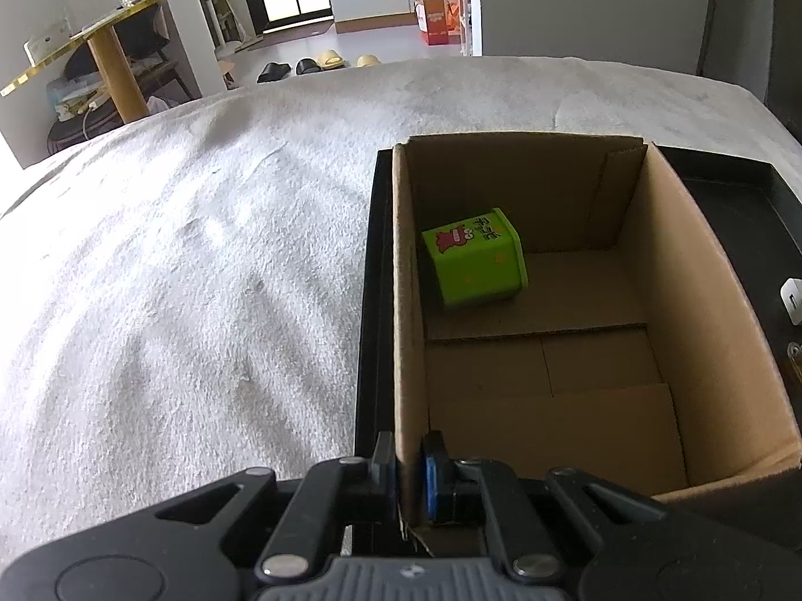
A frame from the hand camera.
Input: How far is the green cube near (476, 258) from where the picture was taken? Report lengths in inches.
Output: ~8.3 in
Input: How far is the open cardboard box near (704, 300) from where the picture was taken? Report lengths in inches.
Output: ~6.5 in
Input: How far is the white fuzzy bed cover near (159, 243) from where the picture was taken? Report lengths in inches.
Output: ~14.3 in
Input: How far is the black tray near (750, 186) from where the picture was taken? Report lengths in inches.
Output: ~12.1 in
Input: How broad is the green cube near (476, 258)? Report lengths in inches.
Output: ~1.8 in
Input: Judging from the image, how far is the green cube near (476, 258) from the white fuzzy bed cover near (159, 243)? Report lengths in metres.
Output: ~0.322 m
